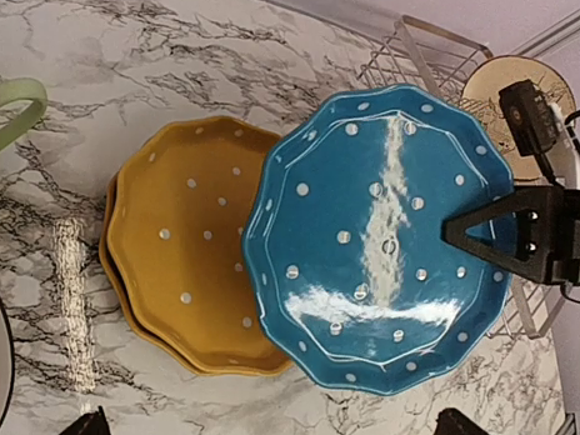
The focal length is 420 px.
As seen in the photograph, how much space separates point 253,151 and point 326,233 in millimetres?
125

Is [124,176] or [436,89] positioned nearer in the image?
[124,176]

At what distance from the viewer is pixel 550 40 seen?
0.691 m

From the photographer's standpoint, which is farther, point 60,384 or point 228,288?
point 228,288

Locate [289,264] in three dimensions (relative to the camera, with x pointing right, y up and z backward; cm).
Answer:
(0.0, -2.7, -24.5)

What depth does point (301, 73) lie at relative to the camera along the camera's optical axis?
472mm

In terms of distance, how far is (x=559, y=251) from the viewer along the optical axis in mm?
250

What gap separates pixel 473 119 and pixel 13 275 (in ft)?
1.046

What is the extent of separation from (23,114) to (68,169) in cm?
6.4

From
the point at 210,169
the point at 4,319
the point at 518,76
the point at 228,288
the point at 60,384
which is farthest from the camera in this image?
the point at 518,76

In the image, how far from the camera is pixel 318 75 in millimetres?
488

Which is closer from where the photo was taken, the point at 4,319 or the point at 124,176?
the point at 4,319

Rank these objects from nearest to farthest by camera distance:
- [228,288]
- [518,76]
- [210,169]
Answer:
[228,288] < [210,169] < [518,76]

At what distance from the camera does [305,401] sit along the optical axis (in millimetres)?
327

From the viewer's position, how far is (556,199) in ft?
0.818

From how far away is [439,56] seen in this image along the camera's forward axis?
2.346 ft

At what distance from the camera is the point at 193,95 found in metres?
0.366

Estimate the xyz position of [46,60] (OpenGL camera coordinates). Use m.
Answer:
(-0.196, 0.129, -0.288)

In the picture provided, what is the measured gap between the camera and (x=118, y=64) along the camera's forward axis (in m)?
0.329

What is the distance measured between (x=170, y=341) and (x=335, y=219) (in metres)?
0.125

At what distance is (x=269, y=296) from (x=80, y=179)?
0.162 metres

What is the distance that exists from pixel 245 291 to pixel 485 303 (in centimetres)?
17.4

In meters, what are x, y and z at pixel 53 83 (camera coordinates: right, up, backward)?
(-0.186, 0.107, -0.286)
